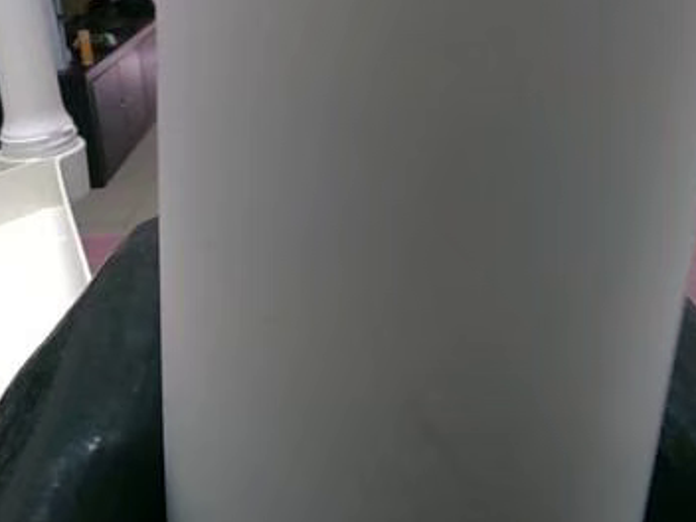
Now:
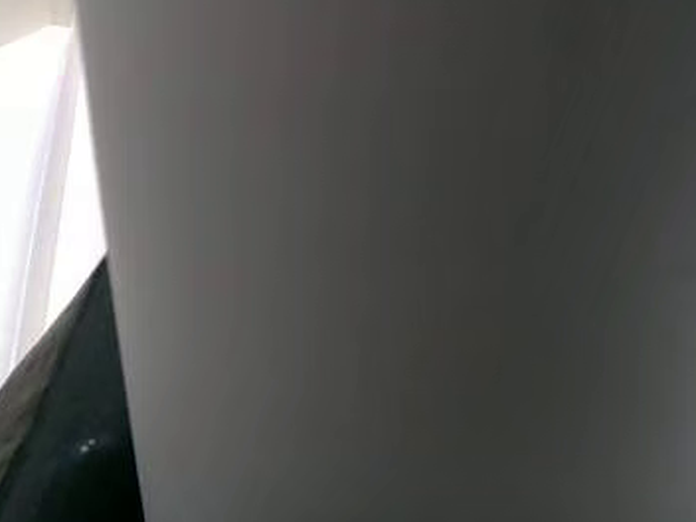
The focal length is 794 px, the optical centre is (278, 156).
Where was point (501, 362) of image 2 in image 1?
out of view
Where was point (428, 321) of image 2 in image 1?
out of view
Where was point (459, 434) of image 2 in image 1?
out of view
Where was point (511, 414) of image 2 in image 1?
out of view
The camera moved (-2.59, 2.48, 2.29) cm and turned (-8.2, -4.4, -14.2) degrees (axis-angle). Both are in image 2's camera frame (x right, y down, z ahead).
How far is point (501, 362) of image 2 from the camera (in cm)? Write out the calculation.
In image 1: out of view, so can't triangulate
Depth ~ 4.8 cm
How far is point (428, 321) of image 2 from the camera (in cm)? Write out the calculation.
In image 1: out of view, so can't triangulate
Depth ~ 4.7 cm
